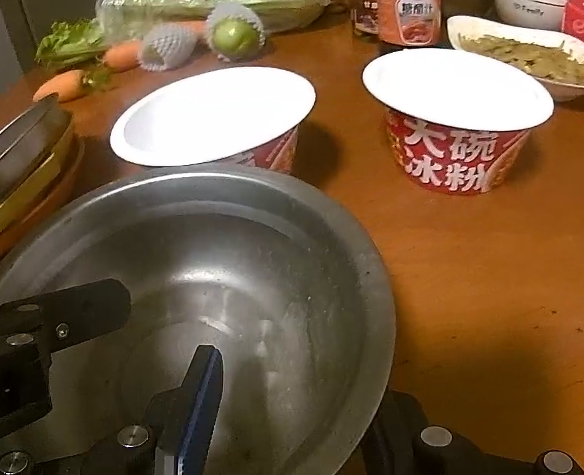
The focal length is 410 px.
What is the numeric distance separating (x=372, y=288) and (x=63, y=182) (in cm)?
19.5

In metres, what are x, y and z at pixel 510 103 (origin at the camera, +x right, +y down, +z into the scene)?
(0.132, -0.082, 0.215)

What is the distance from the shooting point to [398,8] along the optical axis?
319 mm

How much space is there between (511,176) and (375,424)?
0.20 metres

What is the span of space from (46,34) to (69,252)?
1052 mm

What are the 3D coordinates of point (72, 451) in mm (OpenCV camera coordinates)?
(-78, 75, 117)

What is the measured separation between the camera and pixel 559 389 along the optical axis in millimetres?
130

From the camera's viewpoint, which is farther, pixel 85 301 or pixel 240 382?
pixel 240 382

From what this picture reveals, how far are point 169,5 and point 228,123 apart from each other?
0.29 metres

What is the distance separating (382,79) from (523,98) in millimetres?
85

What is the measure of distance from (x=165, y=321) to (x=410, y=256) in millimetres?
114

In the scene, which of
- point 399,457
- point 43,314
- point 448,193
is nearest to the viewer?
point 399,457

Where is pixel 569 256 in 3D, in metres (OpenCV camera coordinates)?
(0.142, 0.009, 0.177)

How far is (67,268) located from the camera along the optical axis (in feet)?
0.50

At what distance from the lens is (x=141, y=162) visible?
0.18 m

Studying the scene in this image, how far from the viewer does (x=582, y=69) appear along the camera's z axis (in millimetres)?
304

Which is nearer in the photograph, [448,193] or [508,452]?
[508,452]

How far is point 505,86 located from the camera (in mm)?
220

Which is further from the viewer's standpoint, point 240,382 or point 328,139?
point 328,139

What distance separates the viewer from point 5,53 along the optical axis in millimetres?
753

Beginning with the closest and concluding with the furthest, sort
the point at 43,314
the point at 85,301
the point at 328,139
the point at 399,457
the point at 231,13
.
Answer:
the point at 399,457 < the point at 43,314 < the point at 85,301 < the point at 328,139 < the point at 231,13

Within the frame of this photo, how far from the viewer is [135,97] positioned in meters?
0.37

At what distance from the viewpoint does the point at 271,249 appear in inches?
6.06
